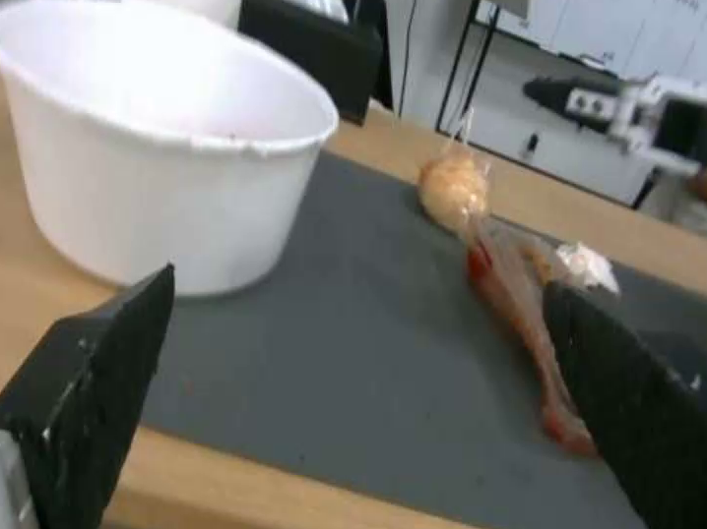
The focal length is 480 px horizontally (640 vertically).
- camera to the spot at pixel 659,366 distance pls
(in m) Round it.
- About 0.08 m.
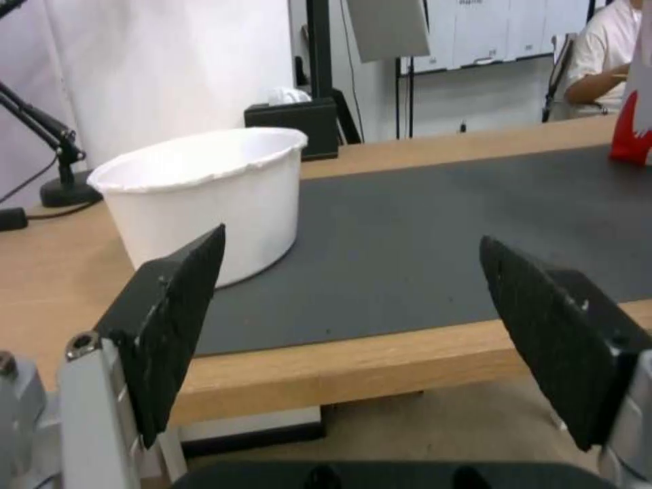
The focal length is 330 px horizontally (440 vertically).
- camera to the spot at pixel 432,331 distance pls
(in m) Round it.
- About 0.26 m.
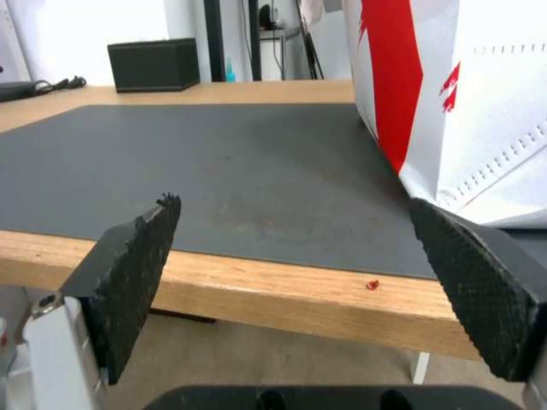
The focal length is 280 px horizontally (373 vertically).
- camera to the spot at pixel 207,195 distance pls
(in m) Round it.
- About 0.29 m.
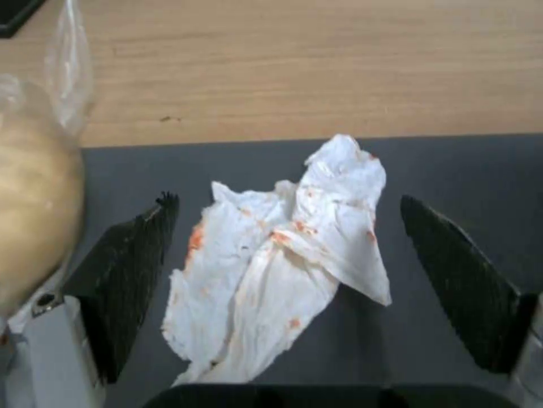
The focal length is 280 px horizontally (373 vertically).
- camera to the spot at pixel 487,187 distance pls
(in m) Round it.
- About 0.18 m.
